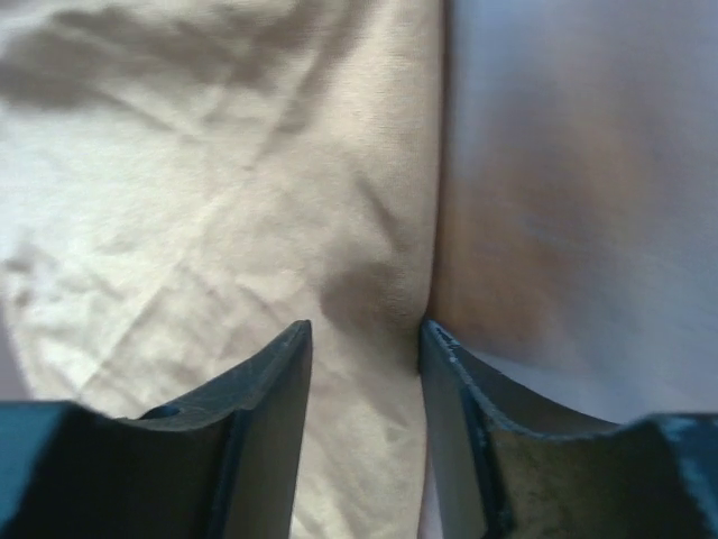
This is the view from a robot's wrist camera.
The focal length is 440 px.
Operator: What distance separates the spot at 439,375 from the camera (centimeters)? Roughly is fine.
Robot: 12 cm
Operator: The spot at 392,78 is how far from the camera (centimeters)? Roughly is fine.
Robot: 12 cm
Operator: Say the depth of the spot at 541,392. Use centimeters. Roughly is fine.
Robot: 15 cm
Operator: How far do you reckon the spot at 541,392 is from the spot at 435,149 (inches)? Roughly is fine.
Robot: 3 in
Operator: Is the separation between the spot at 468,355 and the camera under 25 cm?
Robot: Yes
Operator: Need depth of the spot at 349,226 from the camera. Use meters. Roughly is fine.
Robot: 0.14 m
